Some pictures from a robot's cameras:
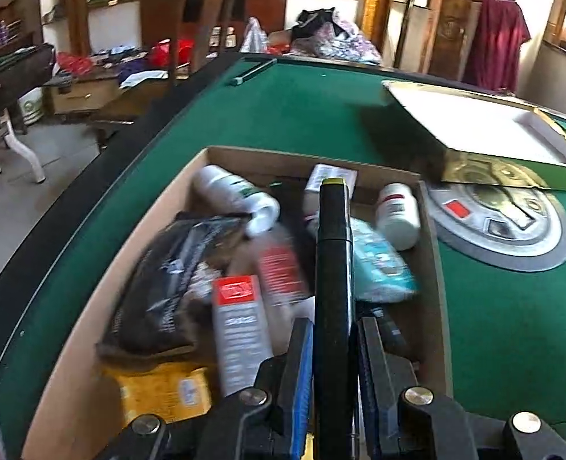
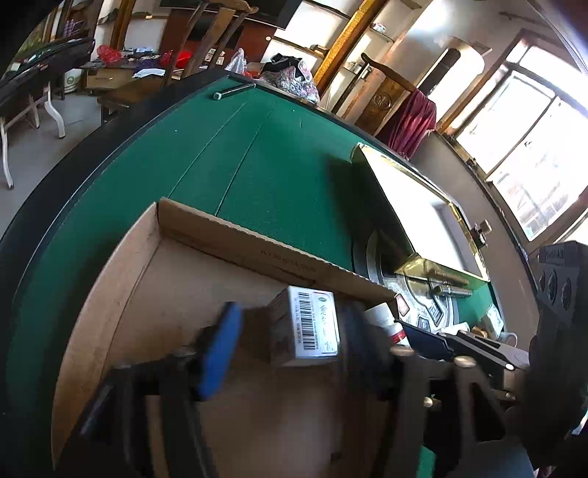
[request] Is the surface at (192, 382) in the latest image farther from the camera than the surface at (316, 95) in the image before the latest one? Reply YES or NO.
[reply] NO
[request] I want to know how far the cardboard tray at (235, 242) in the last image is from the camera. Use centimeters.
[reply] approx. 14.6cm
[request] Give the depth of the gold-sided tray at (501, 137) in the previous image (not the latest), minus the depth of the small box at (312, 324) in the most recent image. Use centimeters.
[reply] 33.0cm
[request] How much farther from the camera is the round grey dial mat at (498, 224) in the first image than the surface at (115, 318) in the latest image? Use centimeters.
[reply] 19.8cm
